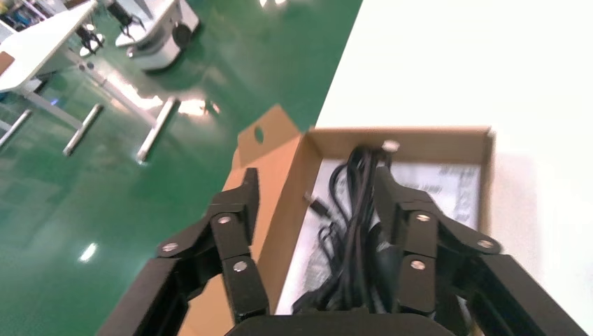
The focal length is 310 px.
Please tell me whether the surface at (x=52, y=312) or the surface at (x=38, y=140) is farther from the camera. The surface at (x=38, y=140)
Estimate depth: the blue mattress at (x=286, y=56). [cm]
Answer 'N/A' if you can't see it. N/A
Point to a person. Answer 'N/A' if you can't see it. N/A
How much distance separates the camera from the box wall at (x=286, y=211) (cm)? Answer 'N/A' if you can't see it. 30.5 cm
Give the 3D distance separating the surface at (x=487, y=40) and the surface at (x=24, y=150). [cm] 311.0 cm
